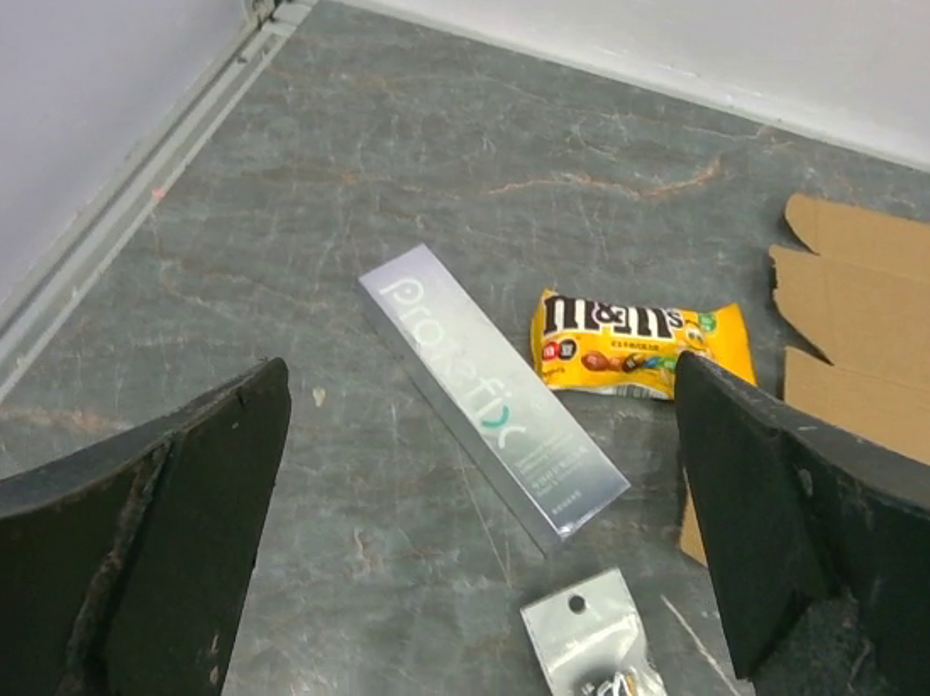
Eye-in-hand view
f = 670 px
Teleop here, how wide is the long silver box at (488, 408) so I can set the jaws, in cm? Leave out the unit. 5.3
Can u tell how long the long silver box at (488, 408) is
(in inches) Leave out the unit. 6.6
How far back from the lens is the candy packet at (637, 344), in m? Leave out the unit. 0.356
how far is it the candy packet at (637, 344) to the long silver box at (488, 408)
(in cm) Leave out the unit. 9.1
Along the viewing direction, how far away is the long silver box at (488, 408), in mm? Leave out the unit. 322
